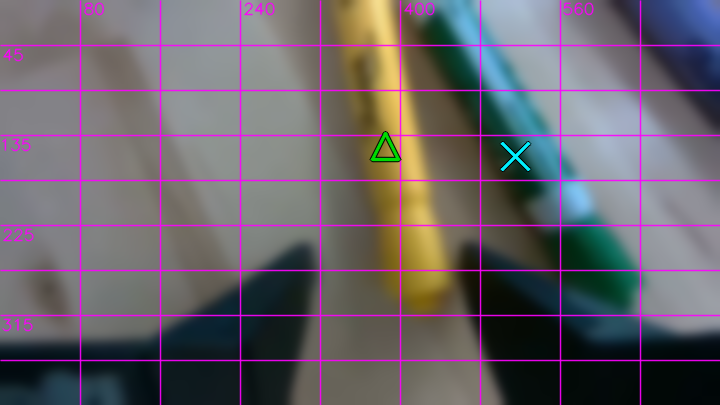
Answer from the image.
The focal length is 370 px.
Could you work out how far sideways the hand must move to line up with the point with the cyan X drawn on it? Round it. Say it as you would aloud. Right three centimetres
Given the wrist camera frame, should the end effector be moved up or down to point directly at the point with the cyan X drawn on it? Up
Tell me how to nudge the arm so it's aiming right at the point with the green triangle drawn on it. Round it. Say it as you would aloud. Left zero centimetres, up three centimetres
